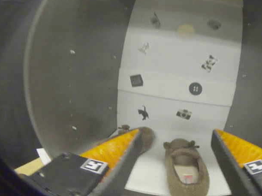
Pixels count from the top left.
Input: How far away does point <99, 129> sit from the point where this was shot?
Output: 36.7 centimeters
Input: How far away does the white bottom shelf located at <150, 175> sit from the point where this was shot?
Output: 28.1 centimeters
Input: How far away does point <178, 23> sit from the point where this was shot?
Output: 33.8 centimeters
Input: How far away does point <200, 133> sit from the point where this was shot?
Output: 37.6 centimeters
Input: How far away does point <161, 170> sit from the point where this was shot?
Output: 30.5 centimeters
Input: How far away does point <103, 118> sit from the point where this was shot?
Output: 38.9 centimeters
